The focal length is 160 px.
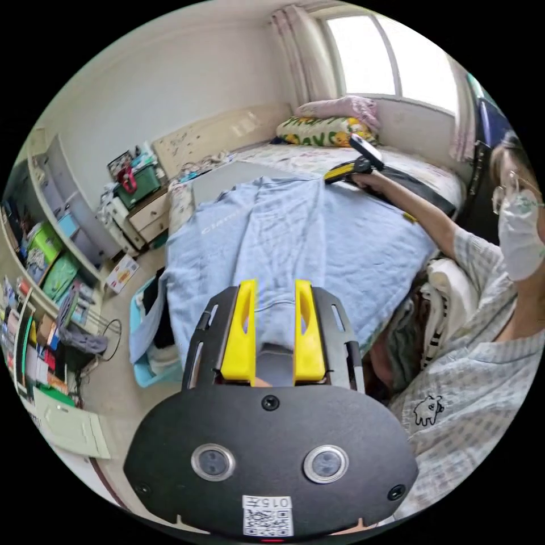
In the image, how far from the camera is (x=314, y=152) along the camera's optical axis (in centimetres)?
120.4

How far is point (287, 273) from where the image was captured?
14.17 inches

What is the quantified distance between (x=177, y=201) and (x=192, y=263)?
1088mm

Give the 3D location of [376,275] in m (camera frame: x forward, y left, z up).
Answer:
(0.319, -0.233, 0.005)

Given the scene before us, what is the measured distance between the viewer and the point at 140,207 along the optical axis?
1584 millimetres

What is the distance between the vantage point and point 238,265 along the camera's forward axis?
0.40 m

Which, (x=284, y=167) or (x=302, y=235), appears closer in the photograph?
(x=302, y=235)

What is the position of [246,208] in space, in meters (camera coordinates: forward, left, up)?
(0.633, 0.116, 0.290)

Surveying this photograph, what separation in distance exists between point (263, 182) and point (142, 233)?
6.777 ft

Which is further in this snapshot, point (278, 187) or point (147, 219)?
point (147, 219)

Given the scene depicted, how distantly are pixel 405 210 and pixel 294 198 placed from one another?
0.43 meters

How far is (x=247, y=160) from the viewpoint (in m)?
1.55

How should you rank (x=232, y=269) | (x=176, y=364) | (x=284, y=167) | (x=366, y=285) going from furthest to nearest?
(x=284, y=167) > (x=176, y=364) > (x=232, y=269) > (x=366, y=285)

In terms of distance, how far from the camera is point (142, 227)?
1.71 meters

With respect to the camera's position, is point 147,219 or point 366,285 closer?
point 366,285

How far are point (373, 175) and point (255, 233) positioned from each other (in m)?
0.50

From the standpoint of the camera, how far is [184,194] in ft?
4.06

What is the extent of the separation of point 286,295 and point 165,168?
2.92 meters

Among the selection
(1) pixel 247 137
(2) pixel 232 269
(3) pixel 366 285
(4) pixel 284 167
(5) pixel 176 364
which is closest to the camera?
(3) pixel 366 285

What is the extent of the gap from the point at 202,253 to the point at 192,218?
387 mm

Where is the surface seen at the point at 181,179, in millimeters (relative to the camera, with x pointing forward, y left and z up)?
(1700, 1261, 1331)

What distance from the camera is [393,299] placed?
298 millimetres

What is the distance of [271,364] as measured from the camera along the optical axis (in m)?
0.27
